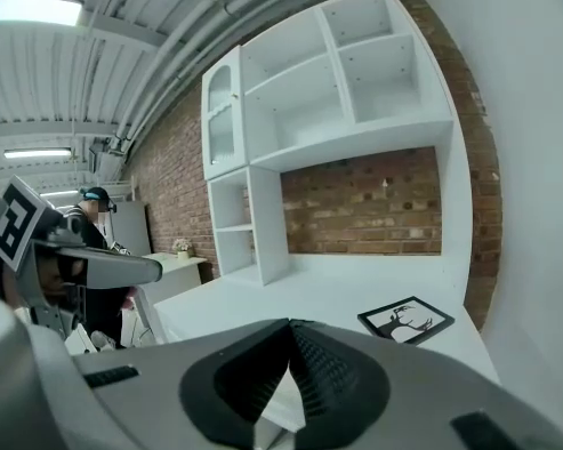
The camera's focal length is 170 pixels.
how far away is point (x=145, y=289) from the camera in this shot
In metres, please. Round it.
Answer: Roughly 0.98 m.
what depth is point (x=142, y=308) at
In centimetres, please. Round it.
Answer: Roughly 147 cm.
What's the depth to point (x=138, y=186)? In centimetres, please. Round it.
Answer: Roughly 246 cm.
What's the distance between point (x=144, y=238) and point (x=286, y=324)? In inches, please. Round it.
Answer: Roughly 115 in.
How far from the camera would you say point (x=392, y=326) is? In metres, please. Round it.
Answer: Roughly 0.33 m.
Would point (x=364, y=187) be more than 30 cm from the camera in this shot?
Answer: Yes.
